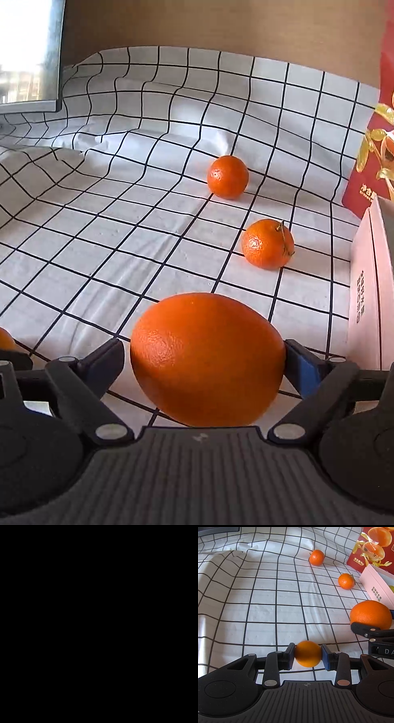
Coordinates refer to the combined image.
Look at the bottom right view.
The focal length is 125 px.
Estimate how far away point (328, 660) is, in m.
0.105
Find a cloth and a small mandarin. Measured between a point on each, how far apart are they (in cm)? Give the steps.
Cloth: at (257, 607), depth: about 20.2 cm
Small mandarin: at (308, 653), depth: about 13.3 cm
Gap in the image plane: about 10.4 cm
Depth gap = 20.2 - 13.3 = 6.9 cm
Straight-line distance = sqrt(gap in the image plane^2 + depth gap^2) = sqrt(10.4^2 + 6.9^2) = 12.5 cm
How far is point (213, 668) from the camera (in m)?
0.115
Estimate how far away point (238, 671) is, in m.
0.064
